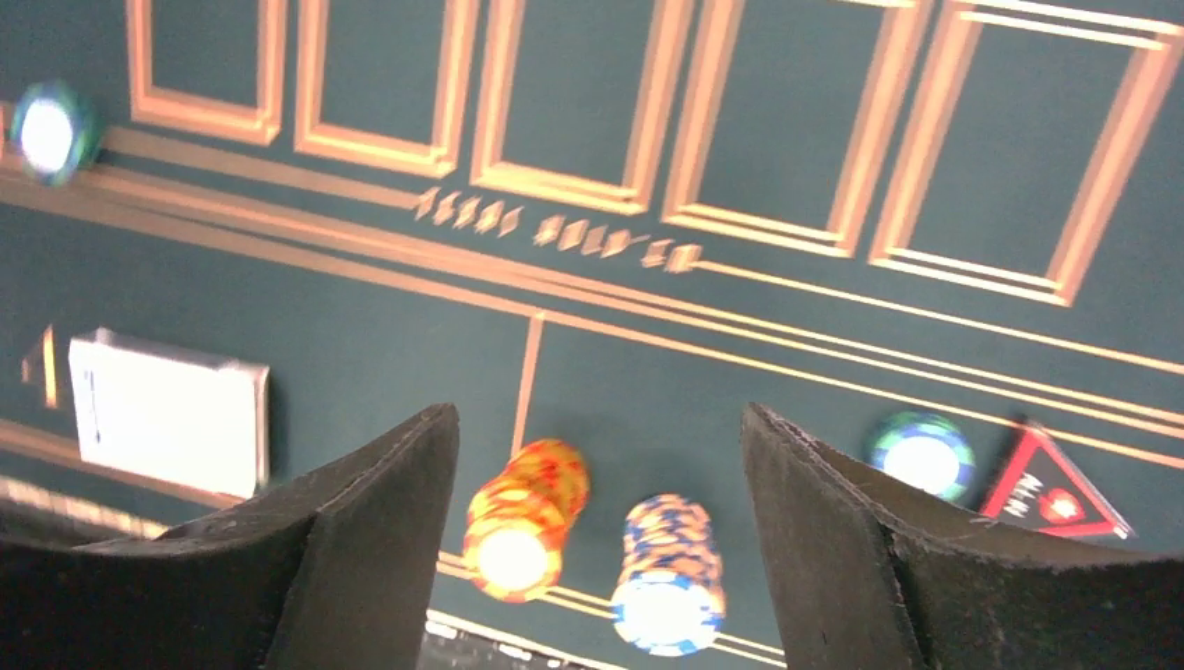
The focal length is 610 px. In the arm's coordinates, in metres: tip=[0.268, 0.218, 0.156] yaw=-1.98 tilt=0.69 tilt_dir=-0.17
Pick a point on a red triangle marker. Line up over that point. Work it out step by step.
Red triangle marker: pixel (1046, 499)
Going straight down, the gripper lands at: (656, 353)
Gap right in the picture ≈ 0.175 m
Gap up in the picture ≈ -0.061 m
Picture right, in the arm's axes = (cos(yaw), sin(yaw)) = (cos(-1.98), sin(-1.98)) = (-0.398, -0.917)
Picture up, in the arm's axes = (-sin(yaw), cos(yaw)) = (0.917, -0.398)
Move = gap right × picture right + gap up × picture up = 0.175 × (-0.398, -0.917) + (-0.061) × (0.917, -0.398) = (-0.126, -0.136) m
New position = tip + move = (0.268, 0.218) + (-0.126, -0.136) = (0.142, 0.082) m
Length of the move = √((-0.126)² + (-0.136)²) = 0.185 m
Already lined up (within 0.02 m)? 0.185 ≥ 0.02, so no
